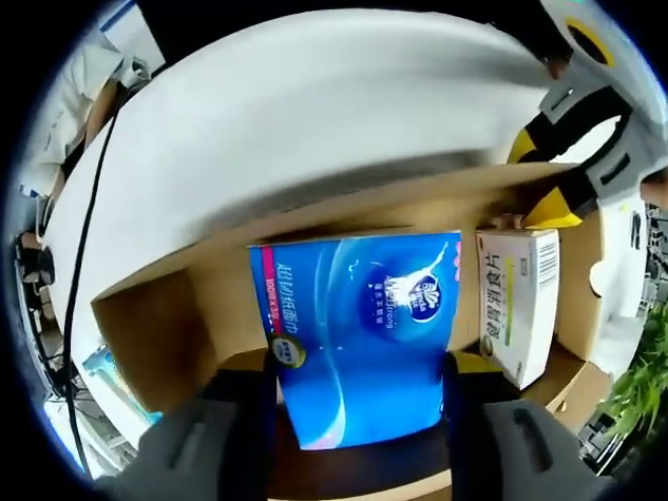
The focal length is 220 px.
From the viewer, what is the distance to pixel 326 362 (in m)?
0.09

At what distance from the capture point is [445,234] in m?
0.09

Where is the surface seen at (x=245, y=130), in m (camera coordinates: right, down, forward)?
(-0.066, -0.087, 0.136)

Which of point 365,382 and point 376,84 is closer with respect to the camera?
point 365,382

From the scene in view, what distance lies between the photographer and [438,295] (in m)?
0.09

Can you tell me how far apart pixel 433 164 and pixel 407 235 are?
9.3 centimetres

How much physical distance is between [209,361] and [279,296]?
11.5 centimetres

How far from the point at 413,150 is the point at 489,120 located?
0.314 ft

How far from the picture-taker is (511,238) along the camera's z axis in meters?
0.10

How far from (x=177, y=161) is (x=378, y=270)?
0.556 feet

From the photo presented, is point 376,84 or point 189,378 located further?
point 376,84

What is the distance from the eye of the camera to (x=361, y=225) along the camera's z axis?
0.14m

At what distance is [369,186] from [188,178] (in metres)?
0.14

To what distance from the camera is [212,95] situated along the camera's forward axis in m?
0.13

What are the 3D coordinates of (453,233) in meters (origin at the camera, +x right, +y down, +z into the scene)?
(0.051, -0.008, 0.087)

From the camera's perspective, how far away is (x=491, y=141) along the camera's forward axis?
0.469 ft

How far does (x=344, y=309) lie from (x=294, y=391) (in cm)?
5.1

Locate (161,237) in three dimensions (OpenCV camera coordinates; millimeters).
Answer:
(-139, -11, 139)

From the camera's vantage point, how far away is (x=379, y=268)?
0.282ft

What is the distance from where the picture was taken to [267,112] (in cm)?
13.5

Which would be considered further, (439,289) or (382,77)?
(382,77)
